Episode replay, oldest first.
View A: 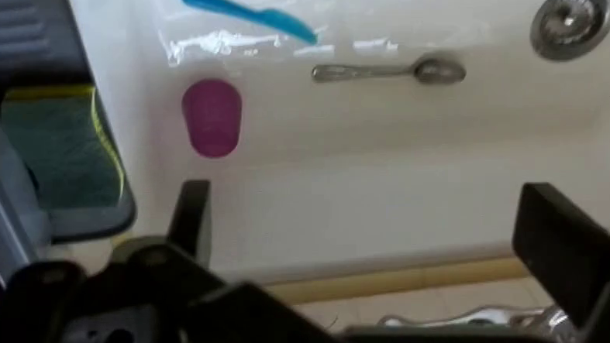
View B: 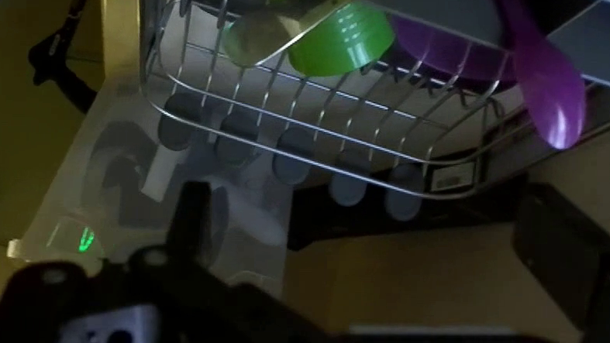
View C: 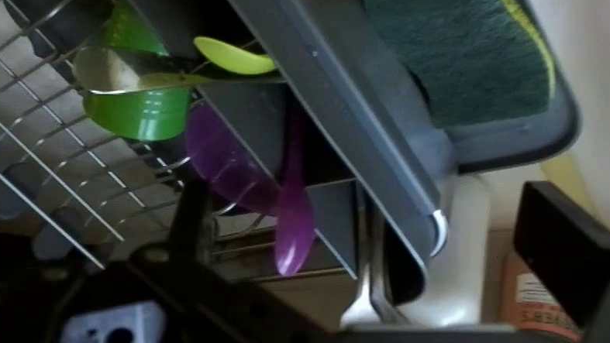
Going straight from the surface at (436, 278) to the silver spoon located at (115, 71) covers 26.5 cm.
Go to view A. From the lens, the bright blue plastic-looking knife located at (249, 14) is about 65.7 cm away.
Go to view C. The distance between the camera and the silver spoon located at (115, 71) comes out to 28.4 cm.
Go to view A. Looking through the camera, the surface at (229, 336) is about 8.8 cm away.
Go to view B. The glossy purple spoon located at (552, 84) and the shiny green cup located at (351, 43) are 12.8 cm apart.
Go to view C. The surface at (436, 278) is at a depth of 41.8 cm.
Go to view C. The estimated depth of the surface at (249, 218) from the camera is 56.2 cm.
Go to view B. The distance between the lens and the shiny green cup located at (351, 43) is 35.2 cm.
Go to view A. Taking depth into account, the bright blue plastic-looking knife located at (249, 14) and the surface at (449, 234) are 37.9 cm apart.
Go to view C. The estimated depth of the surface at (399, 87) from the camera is 34.6 cm.
